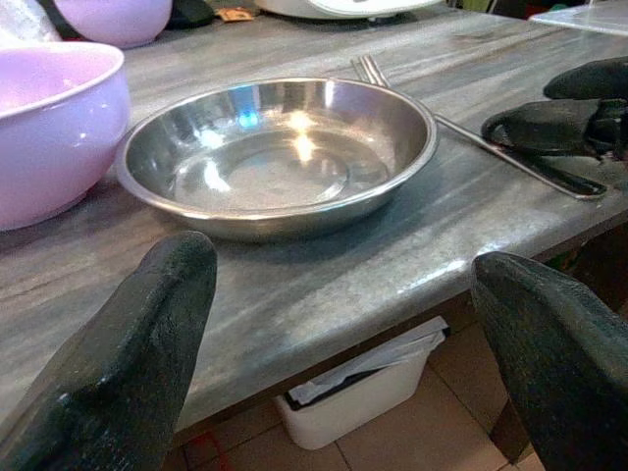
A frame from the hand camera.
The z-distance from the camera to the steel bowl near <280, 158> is 229 millimeters.
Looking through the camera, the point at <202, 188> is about 210 millimeters away.
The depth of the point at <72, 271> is 167 millimeters.
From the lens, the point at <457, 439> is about 804 millimeters away.
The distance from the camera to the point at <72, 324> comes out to 146 millimeters.
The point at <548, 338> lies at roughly 69 millimeters from the camera.
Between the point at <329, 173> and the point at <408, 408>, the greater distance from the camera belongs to the point at <408, 408>.
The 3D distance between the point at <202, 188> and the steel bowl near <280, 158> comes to 48 millimeters.
